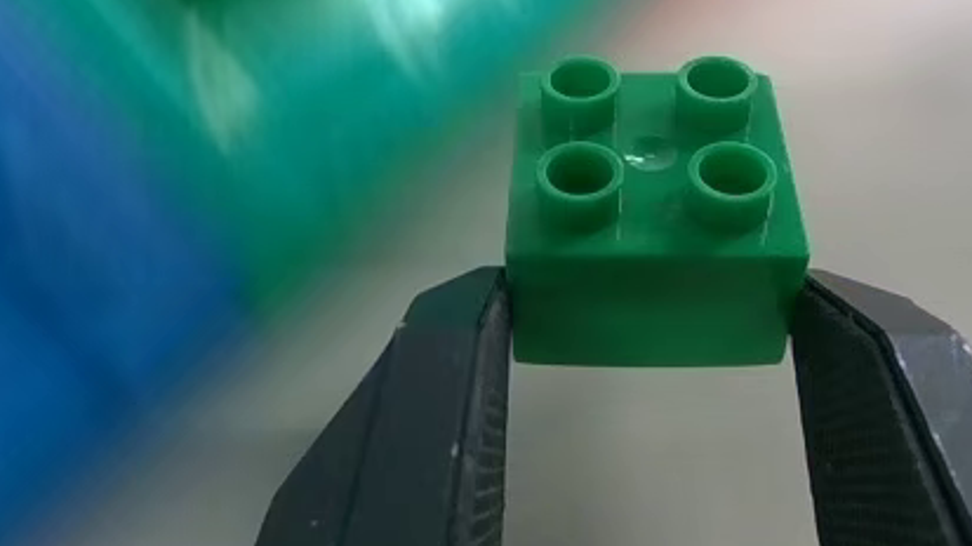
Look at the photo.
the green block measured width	3.2 cm.
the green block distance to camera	10.0 cm.
